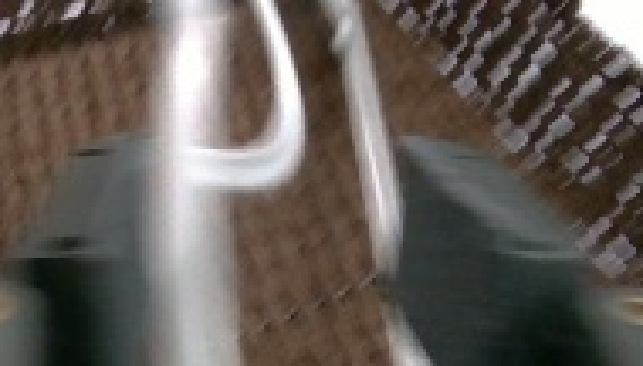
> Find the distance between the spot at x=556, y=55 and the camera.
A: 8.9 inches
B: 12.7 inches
B
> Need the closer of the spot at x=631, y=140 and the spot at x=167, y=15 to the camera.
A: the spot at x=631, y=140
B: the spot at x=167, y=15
A
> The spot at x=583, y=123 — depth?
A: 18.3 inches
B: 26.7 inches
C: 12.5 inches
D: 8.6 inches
C
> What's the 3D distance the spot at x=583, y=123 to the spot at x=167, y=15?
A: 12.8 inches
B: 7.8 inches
B
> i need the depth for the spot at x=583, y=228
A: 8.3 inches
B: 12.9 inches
B
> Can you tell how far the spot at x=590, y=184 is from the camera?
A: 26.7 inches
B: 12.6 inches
B
